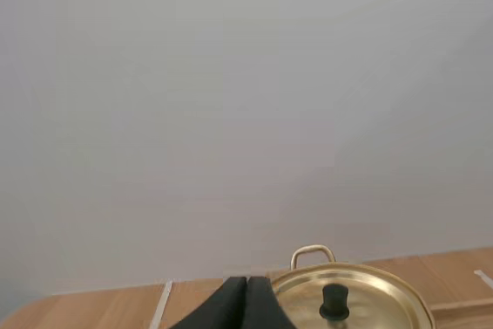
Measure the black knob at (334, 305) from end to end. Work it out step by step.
Physical size ≈ 3.2 cm
Edges: (334, 284), (334, 320)
Size in pixels = 320 − 284 = 36 px
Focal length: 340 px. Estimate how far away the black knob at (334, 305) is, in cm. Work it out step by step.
Distance = focal length × physical size / size in pixels = 340 × 3.2 / 36 = 30.2 cm
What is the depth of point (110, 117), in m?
0.417
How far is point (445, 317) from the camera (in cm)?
38.1
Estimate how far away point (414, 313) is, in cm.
30.6
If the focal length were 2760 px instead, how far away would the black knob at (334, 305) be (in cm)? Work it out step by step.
Distance = focal length × physical size / size in pixels = 2760 × 3.2 / 36 = 245.3 cm
